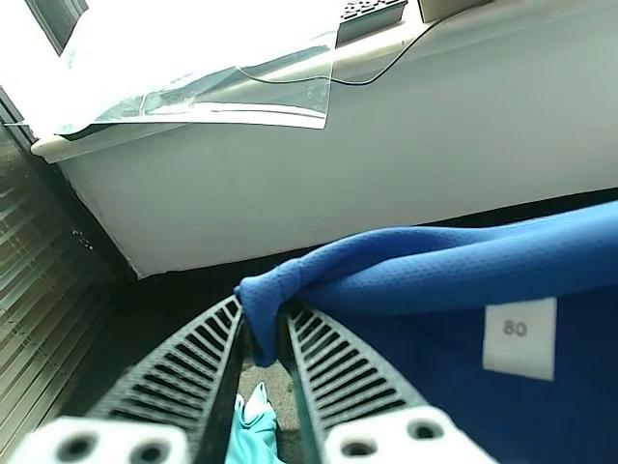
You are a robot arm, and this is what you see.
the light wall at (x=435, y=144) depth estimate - 59.1 centimeters.
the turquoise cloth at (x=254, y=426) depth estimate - 47.2 centimeters.
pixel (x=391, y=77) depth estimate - 54.5 centimeters.
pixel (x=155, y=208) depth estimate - 71.6 centimeters.
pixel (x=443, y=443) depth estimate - 7.1 centimeters.
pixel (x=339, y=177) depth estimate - 63.9 centimeters.
